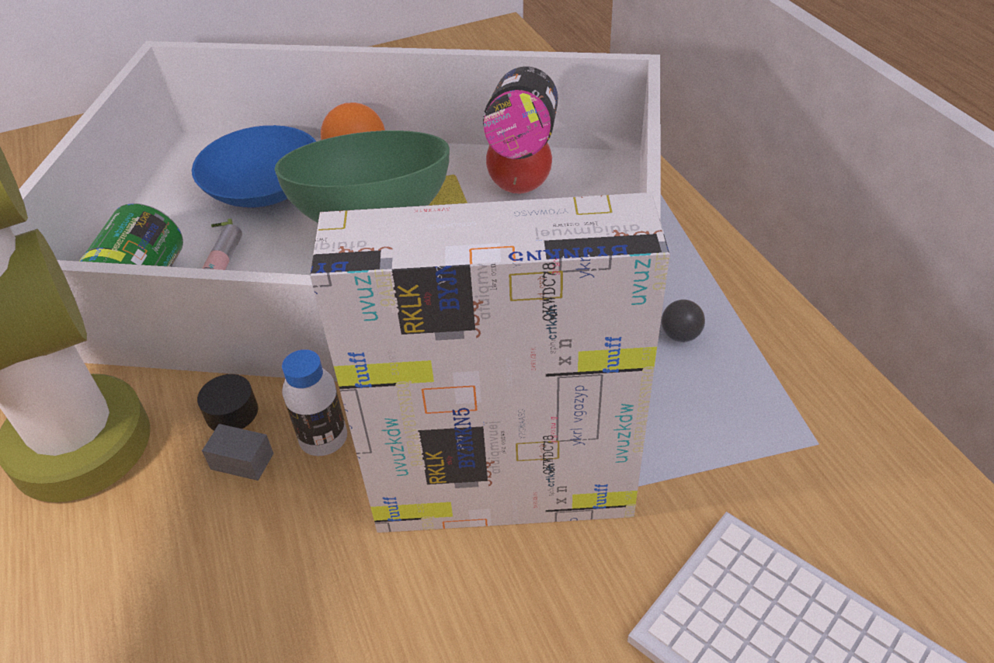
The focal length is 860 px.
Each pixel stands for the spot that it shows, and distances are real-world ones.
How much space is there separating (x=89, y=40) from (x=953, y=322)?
1.07 meters

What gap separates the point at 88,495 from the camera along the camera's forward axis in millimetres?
706

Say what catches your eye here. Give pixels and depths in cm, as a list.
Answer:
- ball (682, 321): 77.8 cm
- battery (224, 248): 89.5 cm

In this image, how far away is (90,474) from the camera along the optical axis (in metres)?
0.69

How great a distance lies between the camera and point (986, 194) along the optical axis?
2.696 feet

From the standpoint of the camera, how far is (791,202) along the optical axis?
1106 millimetres

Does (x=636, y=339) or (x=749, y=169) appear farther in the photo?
(x=749, y=169)

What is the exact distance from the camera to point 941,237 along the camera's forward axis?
89.0 cm

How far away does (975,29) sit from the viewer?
9.040 feet

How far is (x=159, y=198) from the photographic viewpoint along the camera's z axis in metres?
0.99

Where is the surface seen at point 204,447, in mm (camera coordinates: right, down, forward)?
(-241, 96, 709)

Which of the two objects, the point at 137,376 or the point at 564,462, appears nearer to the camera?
the point at 564,462

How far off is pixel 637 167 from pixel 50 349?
0.65m

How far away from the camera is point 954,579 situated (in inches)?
24.79

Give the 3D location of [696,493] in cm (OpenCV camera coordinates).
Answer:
(16.1, 13.0, 69.0)

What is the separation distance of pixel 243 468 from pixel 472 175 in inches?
17.81

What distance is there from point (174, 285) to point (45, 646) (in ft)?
0.95

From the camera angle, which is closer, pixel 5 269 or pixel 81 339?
pixel 5 269
